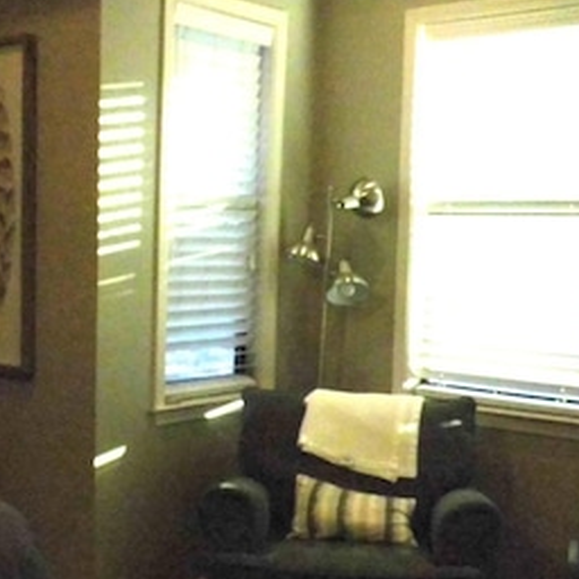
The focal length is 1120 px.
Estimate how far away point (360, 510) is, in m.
3.656
